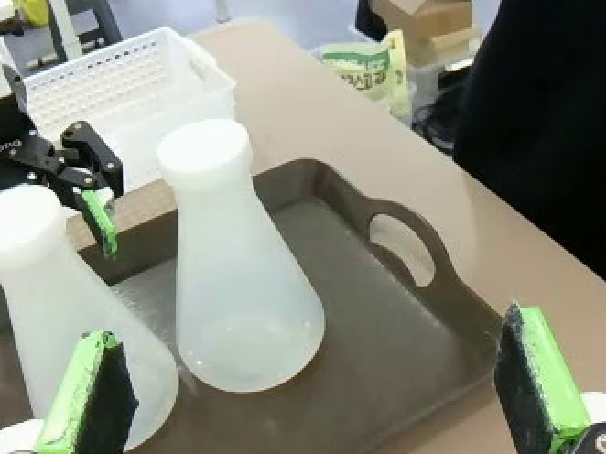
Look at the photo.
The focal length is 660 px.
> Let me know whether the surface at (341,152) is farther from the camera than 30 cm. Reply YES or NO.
YES
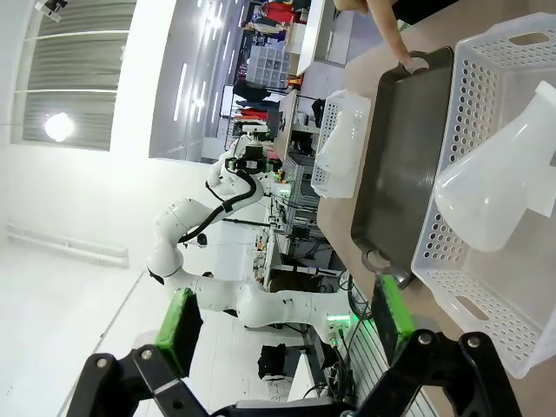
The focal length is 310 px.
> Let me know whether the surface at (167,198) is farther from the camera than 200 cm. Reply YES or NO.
YES
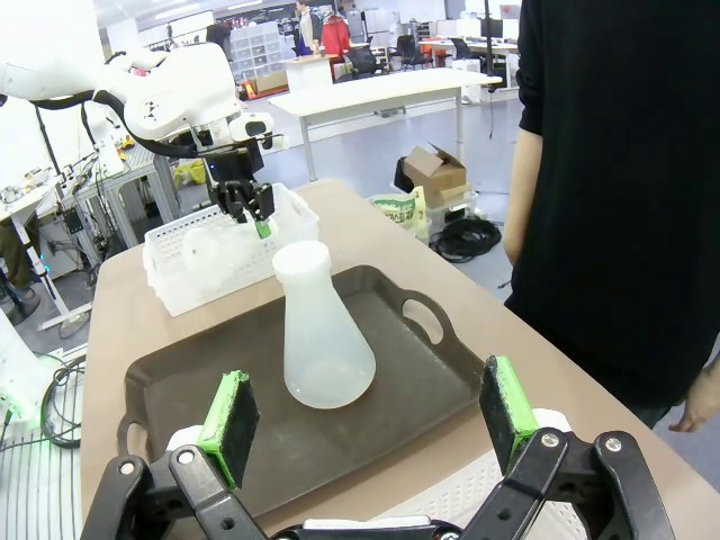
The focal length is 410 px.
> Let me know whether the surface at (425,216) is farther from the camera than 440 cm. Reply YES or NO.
NO
